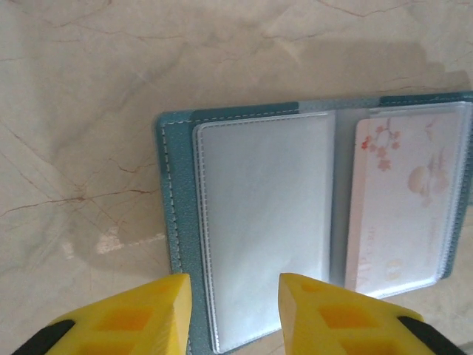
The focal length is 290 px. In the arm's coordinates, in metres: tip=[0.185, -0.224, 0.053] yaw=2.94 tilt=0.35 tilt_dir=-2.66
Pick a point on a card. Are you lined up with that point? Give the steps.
Card: at (408, 155)
Spot straight below the gripper: (216, 250)
Offset right in the image ≈ 0.087 m
Offset up in the image ≈ 0.035 m
Image right, in the arm's axes = (cos(yaw), sin(yaw)) = (cos(2.94), sin(2.94)) = (-0.980, 0.200)
Image up, in the arm's axes = (-sin(yaw), cos(yaw)) = (-0.200, -0.980)
Move = offset right * image right + offset up * image up = 0.087 * (-0.980, 0.200) + 0.035 * (-0.200, -0.980) = (-0.092, -0.017) m
New position = tip + move = (0.185, -0.224) + (-0.092, -0.017) = (0.093, -0.241) m
Distance to move = sqrt((-0.092)^2 + (-0.017)^2) = 0.094 m
Lined up (within 0.02 m)? 0.094 >= 0.02, so no
